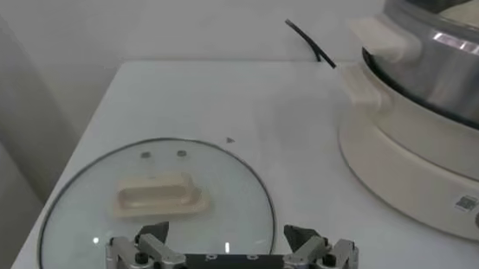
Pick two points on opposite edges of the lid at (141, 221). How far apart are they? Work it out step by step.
True span ≈ 28.6 cm
Edge pixels: (39, 265), (255, 174)
Span in pixels = √((255 − 39)² + (265 − 174)²) = 234 px
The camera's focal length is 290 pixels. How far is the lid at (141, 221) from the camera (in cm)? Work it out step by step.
Distance = focal length × true span ÷ span in pixels = 290 × 28.6 ÷ 234 = 35.4 cm
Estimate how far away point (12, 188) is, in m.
0.707
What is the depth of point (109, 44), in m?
0.622
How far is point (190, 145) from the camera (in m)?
0.444
